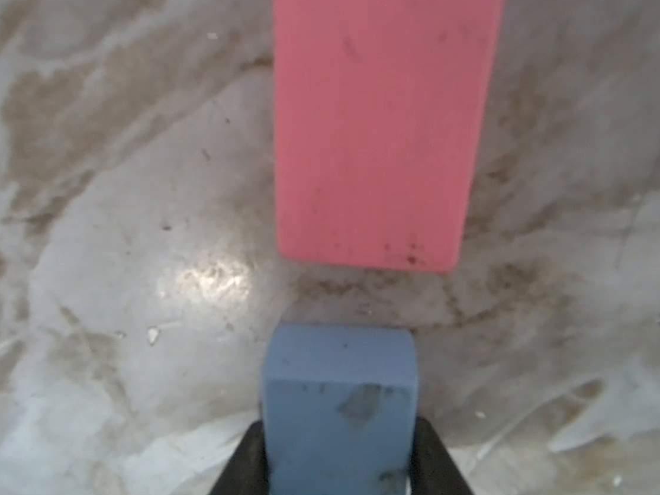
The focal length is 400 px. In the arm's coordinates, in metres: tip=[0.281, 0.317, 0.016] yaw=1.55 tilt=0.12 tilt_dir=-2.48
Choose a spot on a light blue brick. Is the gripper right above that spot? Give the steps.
Light blue brick: pixel (340, 418)
Where the gripper would land: (343, 443)
Gap right in the image ≈ 0.001 m
Gap up in the image ≈ 0.020 m
Image right, in the arm's axes = (cos(yaw), sin(yaw)) = (cos(1.55), sin(1.55)) = (0.021, 1.000)
Image up, in the arm's axes = (-sin(yaw), cos(yaw)) = (-1.000, 0.021)
Move = gap right × image right + gap up × image up = 0.001 × (0.021, 1.000) + 0.020 × (-1.000, 0.021) = (-0.020, 0.001) m
Target = tip + move = (0.281, 0.317) + (-0.020, 0.001) = (0.261, 0.318) m
Length of the move = √((-0.020)² + 0.001²) = 0.02002 m
Lined up (within 0.02 m)? 0.02002 ≥ 0.02, so no
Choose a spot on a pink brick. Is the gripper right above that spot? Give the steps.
Pink brick: pixel (386, 67)
Where the gripper would land: (343, 443)
Gap right in the image ≈ 0.006 m
Gap up in the image ≈ 0.079 m
Image right, in the arm's axes = (cos(yaw), sin(yaw)) = (cos(1.55), sin(1.55)) = (0.021, 1.000)
Image up, in the arm's axes = (-sin(yaw), cos(yaw)) = (-1.000, 0.021)
Move = gap right × image right + gap up × image up = 0.006 × (0.021, 1.000) + 0.079 × (-1.000, 0.021) = (-0.079, 0.008) m
Target = tip + move = (0.281, 0.317) + (-0.079, 0.008) = (0.202, 0.325) m
Length of the move = √((-0.079)² + 0.008²) = 0.079 m
Lined up (within 0.02 m)? 0.079 ≥ 0.02, so no
